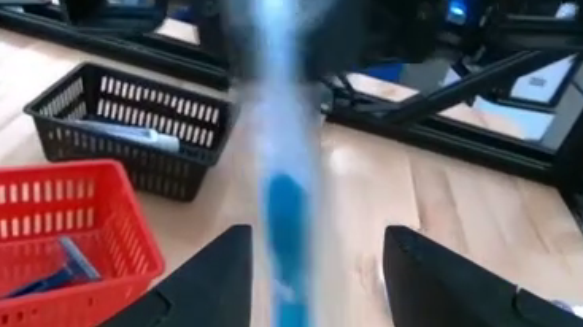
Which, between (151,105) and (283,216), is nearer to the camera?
(283,216)

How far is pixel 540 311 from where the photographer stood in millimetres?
68

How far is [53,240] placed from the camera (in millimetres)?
353

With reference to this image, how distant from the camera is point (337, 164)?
551 millimetres

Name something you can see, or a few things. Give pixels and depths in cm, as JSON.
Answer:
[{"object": "blue razor", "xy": [72, 262], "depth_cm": 32.6}, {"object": "toothbrush", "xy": [278, 191], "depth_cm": 10.3}]

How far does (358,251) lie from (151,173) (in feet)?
0.605

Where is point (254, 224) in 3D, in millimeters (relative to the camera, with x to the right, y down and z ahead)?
(-31, 52, 436)

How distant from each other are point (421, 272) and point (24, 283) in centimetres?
30.7

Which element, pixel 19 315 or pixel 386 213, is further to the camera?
pixel 386 213

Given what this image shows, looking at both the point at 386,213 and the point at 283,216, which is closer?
the point at 283,216

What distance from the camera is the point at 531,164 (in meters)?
0.642

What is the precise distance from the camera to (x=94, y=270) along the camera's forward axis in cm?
32.8

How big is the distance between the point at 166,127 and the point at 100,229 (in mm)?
154

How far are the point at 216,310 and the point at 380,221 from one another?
0.425 m

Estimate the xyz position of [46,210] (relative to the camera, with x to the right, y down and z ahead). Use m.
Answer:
(-0.168, 0.032, 0.347)

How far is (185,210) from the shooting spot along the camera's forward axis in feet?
1.393

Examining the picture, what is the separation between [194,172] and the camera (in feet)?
1.341

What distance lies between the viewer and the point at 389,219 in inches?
19.34
